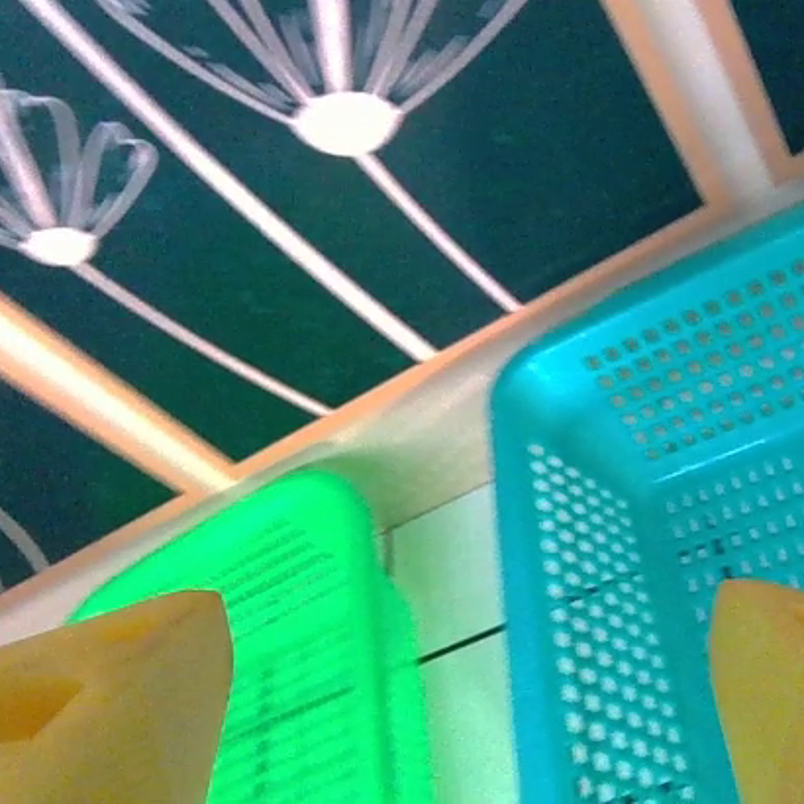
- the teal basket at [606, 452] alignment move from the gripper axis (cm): 8 to the right / 16 down
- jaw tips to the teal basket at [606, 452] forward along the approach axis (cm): 27
